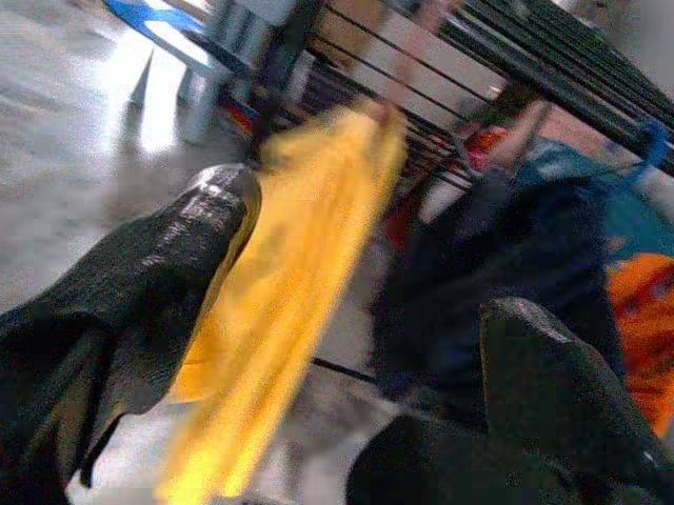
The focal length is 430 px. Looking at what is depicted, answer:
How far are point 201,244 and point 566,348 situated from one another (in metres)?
0.066

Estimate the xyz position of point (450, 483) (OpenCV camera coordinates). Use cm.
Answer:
(1.3, 2.6, 4.6)

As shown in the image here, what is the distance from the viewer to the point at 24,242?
0.905 m

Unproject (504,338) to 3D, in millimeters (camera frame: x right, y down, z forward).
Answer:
(36, 20, 90)

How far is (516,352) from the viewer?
85 millimetres

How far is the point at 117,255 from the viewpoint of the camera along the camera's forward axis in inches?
2.43

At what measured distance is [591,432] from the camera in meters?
0.065

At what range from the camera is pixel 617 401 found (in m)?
0.067

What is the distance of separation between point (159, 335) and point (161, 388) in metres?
0.015

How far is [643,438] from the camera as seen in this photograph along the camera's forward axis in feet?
0.202

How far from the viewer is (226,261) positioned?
2.95 inches

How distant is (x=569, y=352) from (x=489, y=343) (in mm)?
21

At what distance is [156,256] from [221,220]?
16 mm

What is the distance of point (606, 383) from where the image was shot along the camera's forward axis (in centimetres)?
7.0

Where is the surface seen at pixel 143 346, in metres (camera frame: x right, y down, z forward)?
(-0.028, 0.015, 0.062)

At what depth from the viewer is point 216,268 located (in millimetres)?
71

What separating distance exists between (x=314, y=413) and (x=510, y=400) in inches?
34.56

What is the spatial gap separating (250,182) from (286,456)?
85.7 cm
